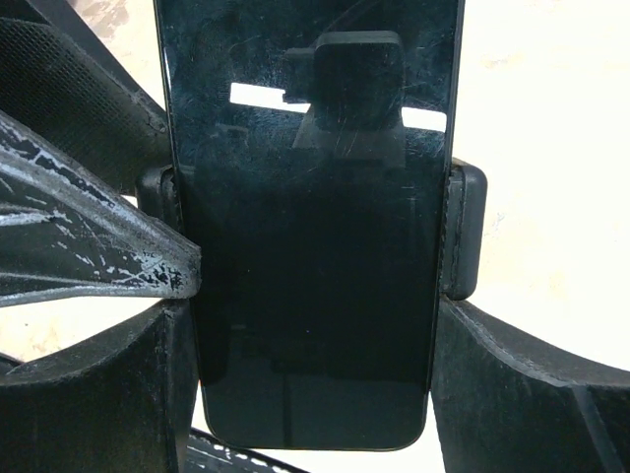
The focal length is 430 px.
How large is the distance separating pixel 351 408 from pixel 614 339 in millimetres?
273

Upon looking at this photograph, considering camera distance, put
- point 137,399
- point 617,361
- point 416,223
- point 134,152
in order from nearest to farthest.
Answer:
point 137,399
point 416,223
point 134,152
point 617,361

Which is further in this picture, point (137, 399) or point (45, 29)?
point (45, 29)

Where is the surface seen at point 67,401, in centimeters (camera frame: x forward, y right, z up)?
(6.4, -3.7, -2.5)

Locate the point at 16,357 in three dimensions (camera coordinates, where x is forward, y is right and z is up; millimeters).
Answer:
(390, -275, -111)

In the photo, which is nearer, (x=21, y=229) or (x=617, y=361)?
(x=21, y=229)

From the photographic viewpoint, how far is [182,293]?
108mm

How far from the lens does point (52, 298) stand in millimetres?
104

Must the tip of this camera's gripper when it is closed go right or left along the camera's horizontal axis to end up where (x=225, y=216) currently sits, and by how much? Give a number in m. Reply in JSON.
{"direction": "left", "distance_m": 0.023}

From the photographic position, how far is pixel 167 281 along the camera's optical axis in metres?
0.10

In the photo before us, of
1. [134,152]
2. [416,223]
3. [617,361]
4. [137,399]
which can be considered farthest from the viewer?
[617,361]

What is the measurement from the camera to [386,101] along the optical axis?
0.326ft

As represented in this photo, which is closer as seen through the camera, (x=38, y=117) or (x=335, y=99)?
(x=335, y=99)

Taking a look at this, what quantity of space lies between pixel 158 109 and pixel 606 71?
33.9 centimetres

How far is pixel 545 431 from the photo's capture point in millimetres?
65

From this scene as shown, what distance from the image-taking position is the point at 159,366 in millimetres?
100

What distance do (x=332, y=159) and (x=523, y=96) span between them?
287 mm

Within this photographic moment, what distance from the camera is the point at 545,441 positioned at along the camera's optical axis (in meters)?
0.07

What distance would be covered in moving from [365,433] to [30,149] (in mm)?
115

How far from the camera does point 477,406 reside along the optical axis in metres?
0.09

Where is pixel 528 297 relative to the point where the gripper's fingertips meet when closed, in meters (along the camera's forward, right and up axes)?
(0.167, 0.160, -0.028)

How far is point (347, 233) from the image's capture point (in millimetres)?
109

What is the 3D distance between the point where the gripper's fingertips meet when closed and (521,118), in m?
0.26

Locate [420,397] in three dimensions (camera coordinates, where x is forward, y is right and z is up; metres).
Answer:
(0.124, 0.031, -0.047)

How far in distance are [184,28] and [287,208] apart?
0.05 meters

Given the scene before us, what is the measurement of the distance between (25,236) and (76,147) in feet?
0.14

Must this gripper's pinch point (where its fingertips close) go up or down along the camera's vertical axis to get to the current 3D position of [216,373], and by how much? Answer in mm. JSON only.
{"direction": "down", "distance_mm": 23}
